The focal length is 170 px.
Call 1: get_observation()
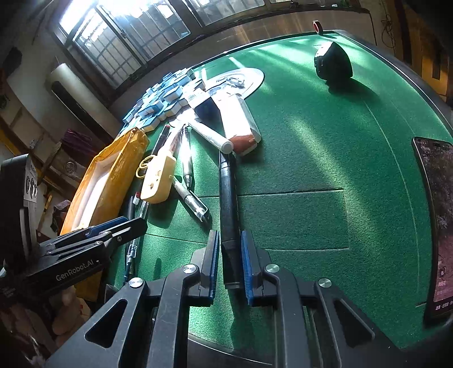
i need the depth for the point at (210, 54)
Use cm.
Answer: 107.7 cm.
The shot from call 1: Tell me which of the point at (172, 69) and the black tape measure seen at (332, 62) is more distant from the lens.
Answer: The point at (172, 69).
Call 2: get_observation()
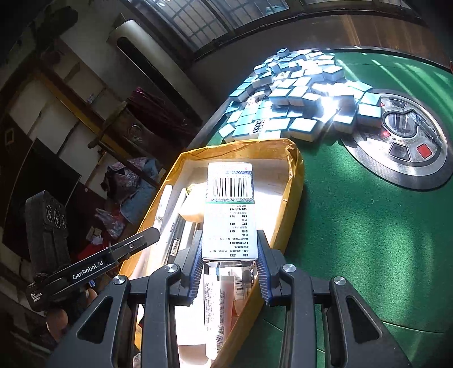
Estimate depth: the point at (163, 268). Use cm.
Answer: 7.8 cm.
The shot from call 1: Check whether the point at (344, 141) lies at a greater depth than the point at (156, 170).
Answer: No.
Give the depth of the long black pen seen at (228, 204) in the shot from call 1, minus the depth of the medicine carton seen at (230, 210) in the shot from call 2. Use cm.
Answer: 2.7 cm.
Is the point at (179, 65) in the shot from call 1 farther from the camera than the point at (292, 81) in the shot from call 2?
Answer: Yes.
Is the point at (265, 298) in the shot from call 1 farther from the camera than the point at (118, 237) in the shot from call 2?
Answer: No.
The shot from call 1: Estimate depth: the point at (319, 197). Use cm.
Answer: 12.7 cm.
